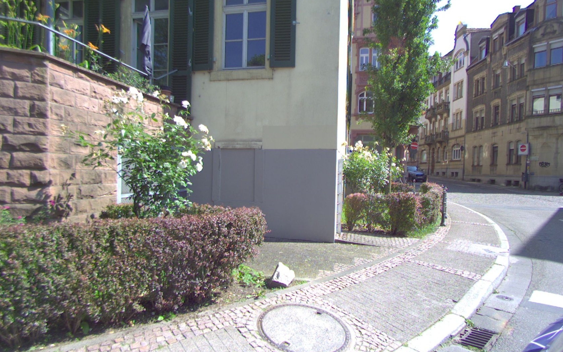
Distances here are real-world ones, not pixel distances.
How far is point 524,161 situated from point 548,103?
183 inches

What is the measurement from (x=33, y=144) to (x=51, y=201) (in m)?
0.62

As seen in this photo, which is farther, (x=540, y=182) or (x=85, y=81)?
(x=540, y=182)

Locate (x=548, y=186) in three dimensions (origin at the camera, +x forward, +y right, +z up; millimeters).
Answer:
(24883, 19712, -718)

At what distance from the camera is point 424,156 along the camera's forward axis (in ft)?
161

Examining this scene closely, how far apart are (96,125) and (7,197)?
51.3 inches

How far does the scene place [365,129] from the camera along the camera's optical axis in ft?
89.1

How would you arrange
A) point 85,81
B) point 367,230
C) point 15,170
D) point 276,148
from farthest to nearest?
point 367,230
point 276,148
point 85,81
point 15,170

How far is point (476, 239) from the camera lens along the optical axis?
22.7 ft

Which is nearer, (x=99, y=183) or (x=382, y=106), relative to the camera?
(x=99, y=183)

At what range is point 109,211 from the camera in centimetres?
439

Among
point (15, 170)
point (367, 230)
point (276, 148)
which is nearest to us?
point (15, 170)

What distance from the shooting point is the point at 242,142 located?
661 cm

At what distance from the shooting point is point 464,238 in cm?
698

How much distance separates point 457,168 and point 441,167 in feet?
16.2

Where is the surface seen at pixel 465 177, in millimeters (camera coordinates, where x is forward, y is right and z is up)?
(36418, 20018, -195)

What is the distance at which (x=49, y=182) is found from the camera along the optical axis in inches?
143

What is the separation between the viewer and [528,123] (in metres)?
25.6

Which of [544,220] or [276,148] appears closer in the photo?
[276,148]

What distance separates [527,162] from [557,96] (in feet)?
22.8

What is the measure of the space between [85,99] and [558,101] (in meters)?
30.6

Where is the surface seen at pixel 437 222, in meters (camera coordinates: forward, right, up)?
(8.44, 3.93, -1.14)

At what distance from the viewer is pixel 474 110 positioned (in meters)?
35.1
